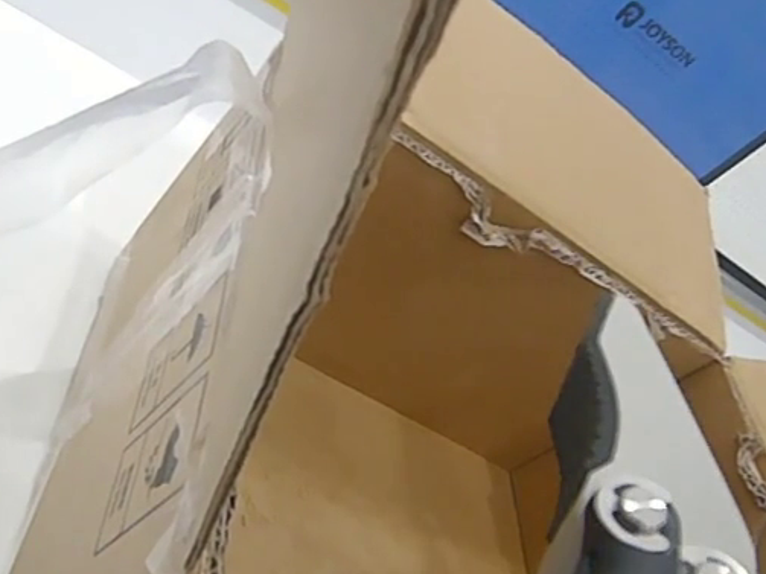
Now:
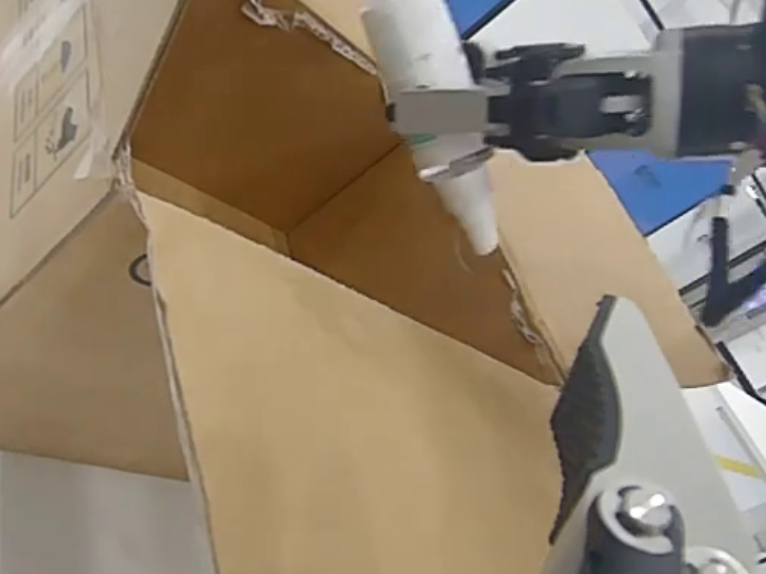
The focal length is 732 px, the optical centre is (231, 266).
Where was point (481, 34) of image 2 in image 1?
[754, 159]
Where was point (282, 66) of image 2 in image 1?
[515, 286]
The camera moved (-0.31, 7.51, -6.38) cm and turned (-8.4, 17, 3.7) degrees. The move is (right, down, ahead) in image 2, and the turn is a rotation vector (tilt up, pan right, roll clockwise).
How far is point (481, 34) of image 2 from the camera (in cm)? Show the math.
Same point in image 1: (754, 159)
Lens distortion: too large to triangulate
Depth ≈ 342.4 cm
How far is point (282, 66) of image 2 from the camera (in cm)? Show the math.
Same point in image 1: (515, 286)
Lens distortion: small
Corrected for the turn = (515, 286) rotated by (8.4, -17, -3.7) degrees = (283, 169)
Disparity in y = 169 − 66 = 103 px
Pixels from centre = 169 − 266 = -97 px
Depth = (focal length × move down − pixels from centre × move ahead) ÷ disparity = (732 × 7.51 − (-97) × (-6.38)) ÷ 103 = (5497.32 − 618.86) ÷ 103 = 4878.46 ÷ 103 = 47.4 cm
